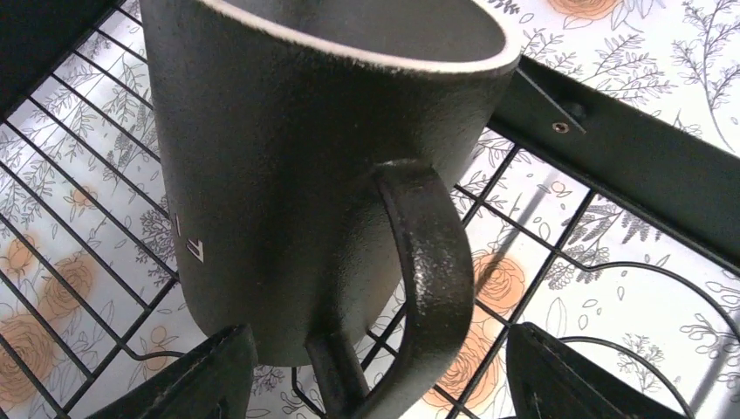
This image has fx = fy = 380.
sideways move to the mug near (325, 98)	Left: 1 centimetre.
the dish rack near (630, 182) offset from fingertips	Right: 9 centimetres, then up: 2 centimetres, then forward: 6 centimetres.
